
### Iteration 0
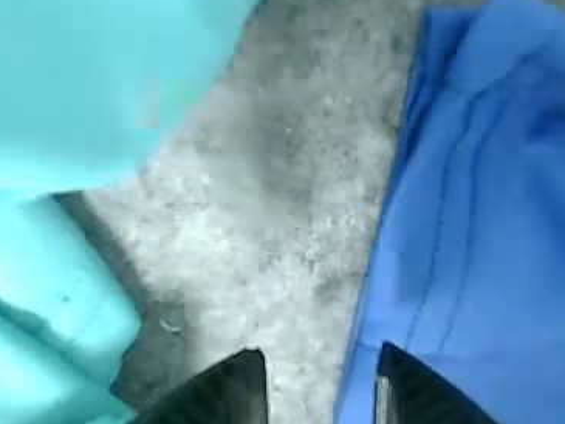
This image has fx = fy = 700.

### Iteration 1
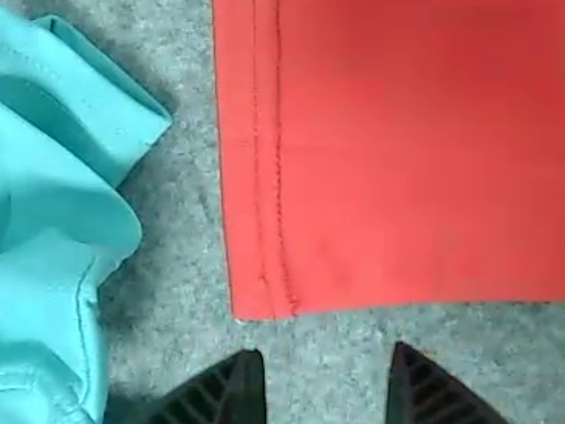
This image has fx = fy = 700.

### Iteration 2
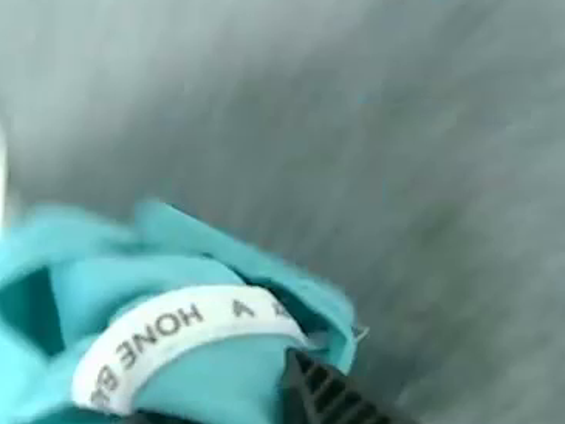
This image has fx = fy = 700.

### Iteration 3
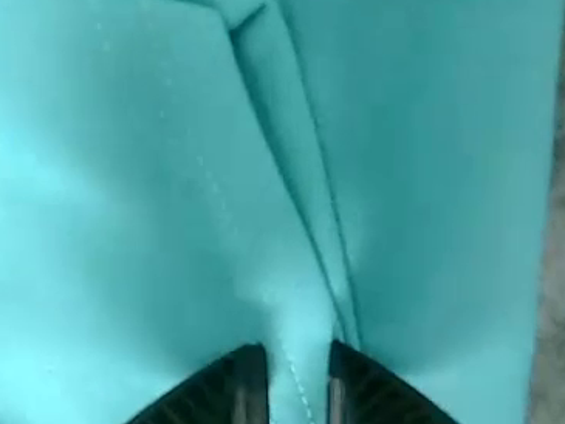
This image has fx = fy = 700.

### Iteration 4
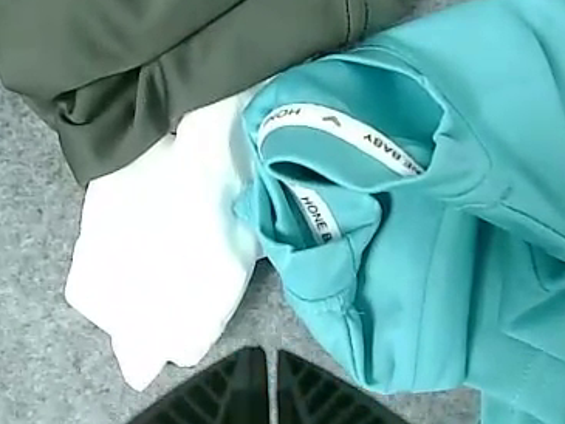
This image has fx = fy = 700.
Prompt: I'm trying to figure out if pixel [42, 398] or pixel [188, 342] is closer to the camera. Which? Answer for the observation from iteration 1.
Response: Pixel [42, 398]

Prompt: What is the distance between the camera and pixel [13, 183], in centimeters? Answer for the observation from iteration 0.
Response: 9.5cm

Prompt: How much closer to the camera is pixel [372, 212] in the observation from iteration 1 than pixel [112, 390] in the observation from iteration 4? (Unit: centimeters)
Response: 5.2cm

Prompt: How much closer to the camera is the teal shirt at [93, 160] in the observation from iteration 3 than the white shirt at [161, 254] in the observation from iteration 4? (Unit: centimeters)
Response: 12.6cm

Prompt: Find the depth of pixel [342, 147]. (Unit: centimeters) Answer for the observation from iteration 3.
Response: 11.4cm

